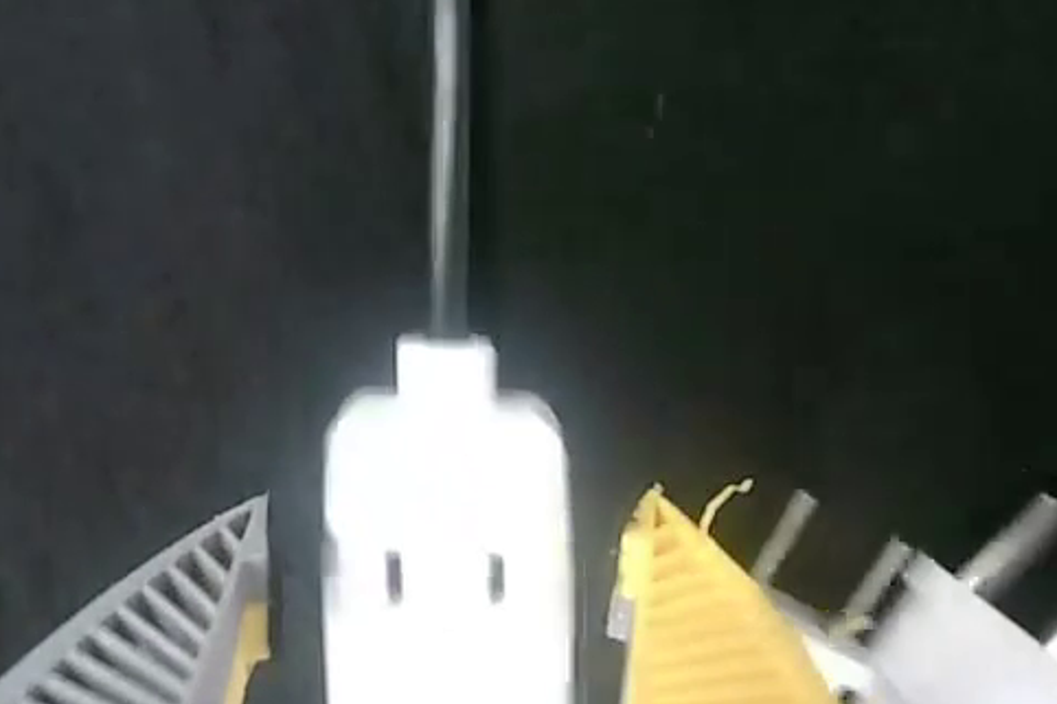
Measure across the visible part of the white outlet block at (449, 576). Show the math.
Physical size: about 2.9 cm
Opposite edges: (323, 576), (571, 576)
Apparent size = 571 - 323 = 248 px
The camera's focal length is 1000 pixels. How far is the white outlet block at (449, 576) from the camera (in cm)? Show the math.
Depth = focal length * physical size / apparent size = 1000 * 2.9 / 248 = 11.7 cm
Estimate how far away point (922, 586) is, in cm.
11.8
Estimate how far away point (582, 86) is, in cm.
11.8
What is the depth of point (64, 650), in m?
0.096
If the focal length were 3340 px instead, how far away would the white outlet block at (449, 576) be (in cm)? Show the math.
Depth = focal length * physical size / apparent size = 3340 * 2.9 / 248 = 39.1 cm
